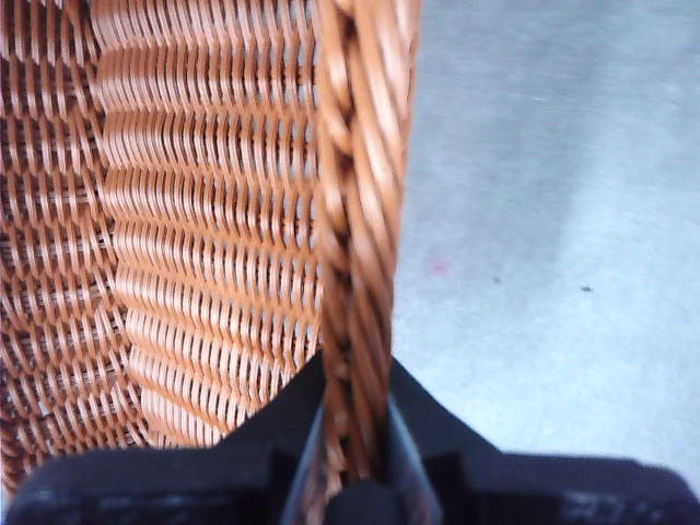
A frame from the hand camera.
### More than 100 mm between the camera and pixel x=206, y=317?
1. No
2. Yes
2

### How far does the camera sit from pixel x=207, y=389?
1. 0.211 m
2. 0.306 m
1

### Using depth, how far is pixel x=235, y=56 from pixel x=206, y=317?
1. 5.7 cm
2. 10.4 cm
2

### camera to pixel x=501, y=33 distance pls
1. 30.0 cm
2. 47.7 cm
1

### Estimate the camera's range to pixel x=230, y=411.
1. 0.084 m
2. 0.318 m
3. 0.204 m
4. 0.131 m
3

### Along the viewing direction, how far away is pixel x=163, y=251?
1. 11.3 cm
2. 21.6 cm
2

